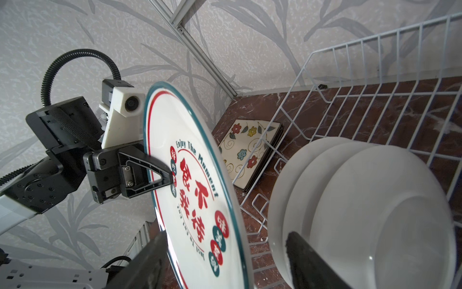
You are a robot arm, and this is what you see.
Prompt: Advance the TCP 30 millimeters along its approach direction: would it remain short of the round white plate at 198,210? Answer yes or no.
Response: yes

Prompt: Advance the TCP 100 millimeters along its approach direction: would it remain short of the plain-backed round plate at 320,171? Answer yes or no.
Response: no

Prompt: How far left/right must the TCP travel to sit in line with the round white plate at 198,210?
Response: 22 millimeters left

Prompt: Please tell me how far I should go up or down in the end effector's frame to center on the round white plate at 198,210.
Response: 26 millimeters down

